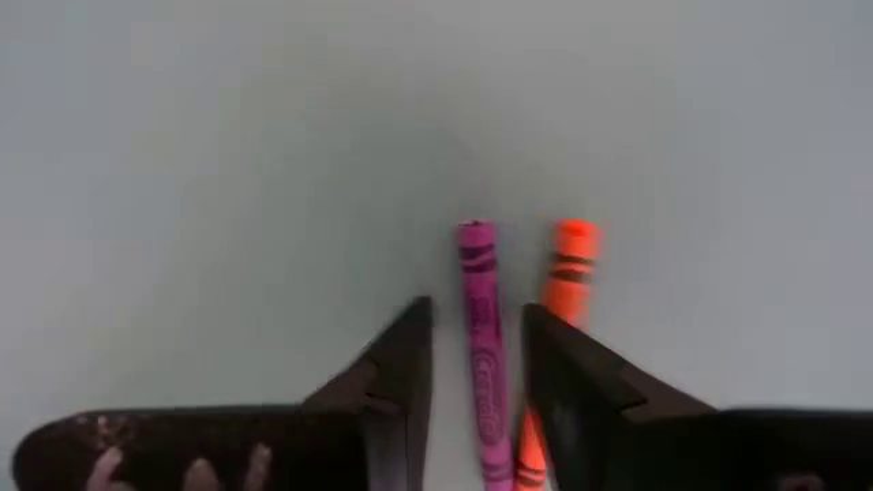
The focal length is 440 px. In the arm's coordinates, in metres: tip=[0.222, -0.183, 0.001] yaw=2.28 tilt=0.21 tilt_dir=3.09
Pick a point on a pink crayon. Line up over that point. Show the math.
Pink crayon: at (478, 307)
Going straight down, the gripper lands at: (484, 323)
Offset right in the picture ≈ -0.003 m
Offset up in the picture ≈ 0.007 m
Picture right, in the arm's axes = (cos(yaw), sin(yaw)) = (cos(2.28), sin(2.28)) = (-0.651, 0.759)
Picture up, in the arm's axes = (-sin(yaw), cos(yaw)) = (-0.759, -0.651)
Move = offset right × picture right + offset up × picture up = -0.003 × (-0.651, 0.759) + 0.007 × (-0.759, -0.651) = (-0.003, -0.007) m
Goal = tip + move = (0.222, -0.183) + (-0.003, -0.007) = (0.219, -0.190) m
Length of the move = √((-0.003)² + (-0.007)²) = 0.008 m
Already lined up (within 0.02 m)? 0.008 < 0.02, so yes
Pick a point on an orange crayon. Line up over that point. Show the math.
Orange crayon: at (572, 274)
Going straight down, the gripper lands at: (484, 323)
Offset right in the picture ≈ 0.018 m
Offset up in the picture ≈ 0.013 m
Picture right, in the arm's axes = (cos(yaw), sin(yaw)) = (cos(2.28), sin(2.28)) = (-0.651, 0.759)
Picture up, in the arm's axes = (-sin(yaw), cos(yaw)) = (-0.759, -0.651)
Move = offset right × picture right + offset up × picture up = 0.018 × (-0.651, 0.759) + 0.013 × (-0.759, -0.651) = (-0.022, 0.005) m
Goal = tip + move = (0.222, -0.183) + (-0.022, 0.005) = (0.200, -0.178) m
Length of the move = √((-0.022)² + 0.005²) = 0.023 m
Already lined up (within 0.02 m)? 0.023 ≥ 0.02, so no
